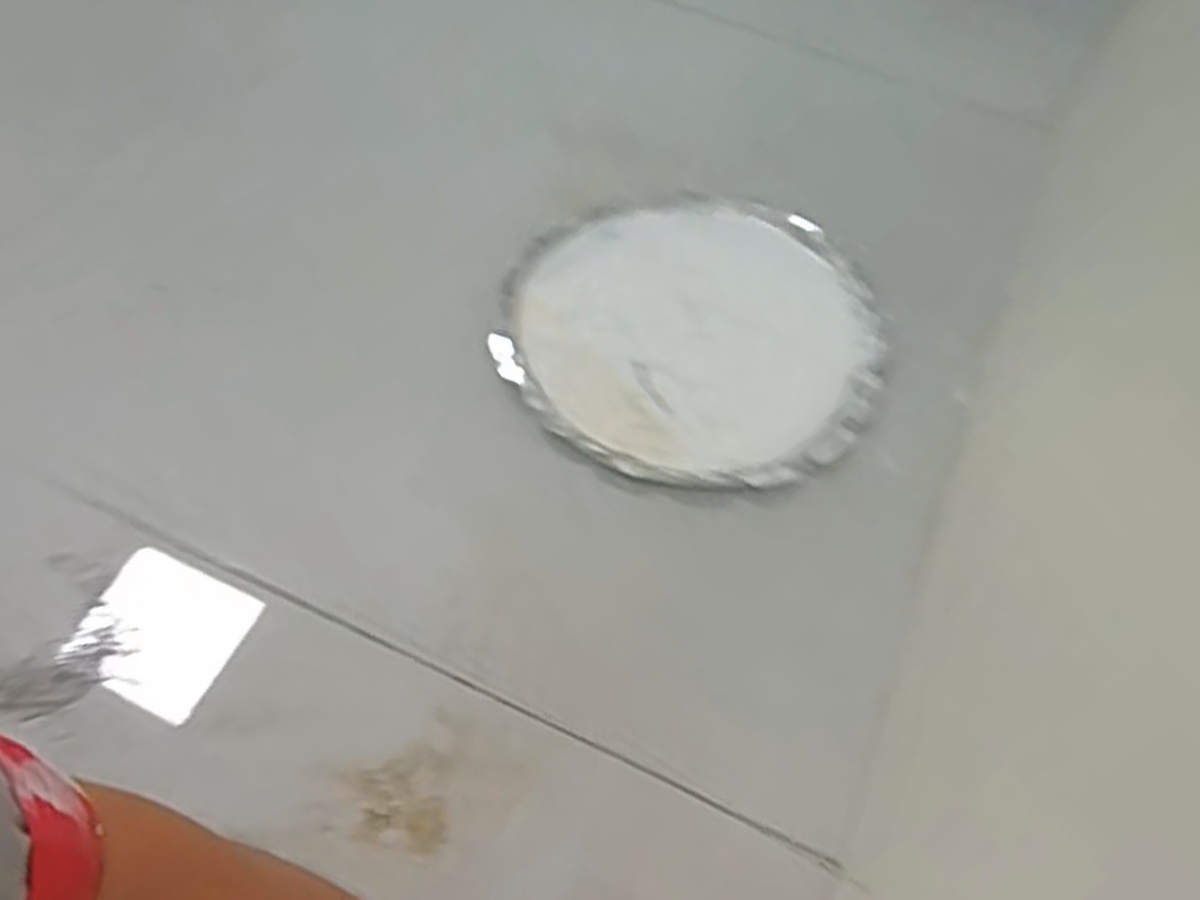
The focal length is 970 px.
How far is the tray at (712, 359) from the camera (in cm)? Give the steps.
Endpoints: (487, 341), (888, 343)
Real size ~ 33.0 cm
Apparent size = sqrt((888 - 487)**2 + (343 - 341)**2) = 401 px
Depth = focal length * real size / apparent size = 970 * 33.0 / 401 = 79.8 cm
